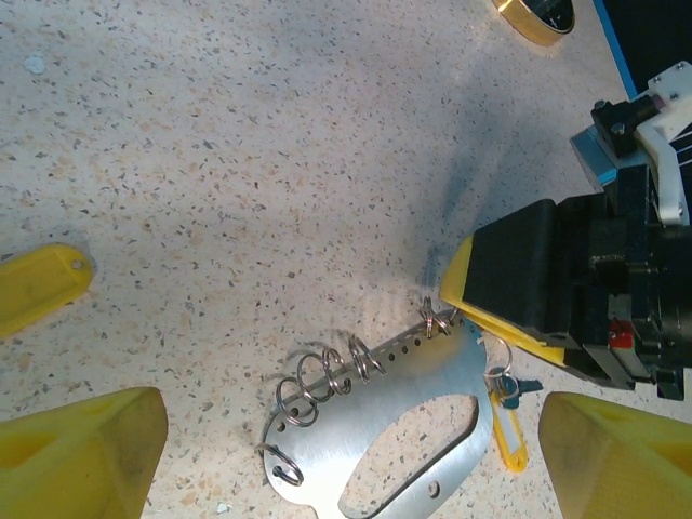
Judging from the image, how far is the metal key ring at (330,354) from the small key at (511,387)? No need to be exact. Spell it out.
one hundred thirty-three millimetres

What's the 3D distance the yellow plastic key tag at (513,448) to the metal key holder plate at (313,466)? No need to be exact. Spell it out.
one hundred thirty-six millimetres

